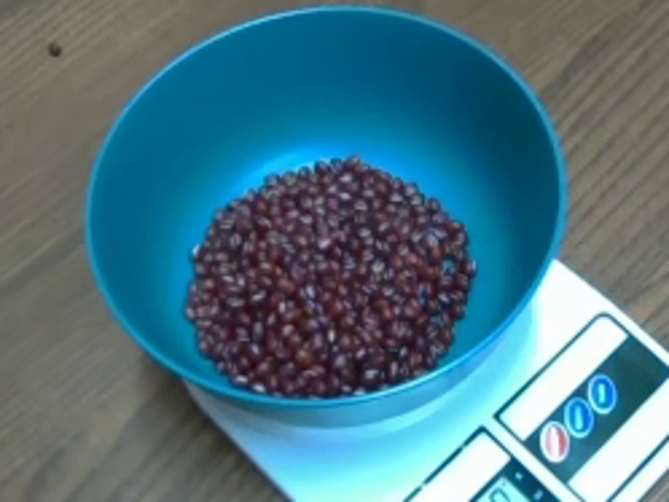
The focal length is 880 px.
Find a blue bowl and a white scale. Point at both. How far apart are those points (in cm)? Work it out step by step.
Blue bowl: pixel (331, 81), depth ≈ 36.0 cm
White scale: pixel (463, 495), depth ≈ 33.6 cm
Gap across the image ≈ 17.5 cm
Depth gap = 36.0 - 33.6 = 2.4 cm
Total distance = √(gap across the image² + depth gap²) = √(17.5² + 2.4²) = 17.7 cm
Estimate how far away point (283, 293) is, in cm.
34.0
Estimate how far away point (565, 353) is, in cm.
35.7
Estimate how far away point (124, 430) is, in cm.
37.7
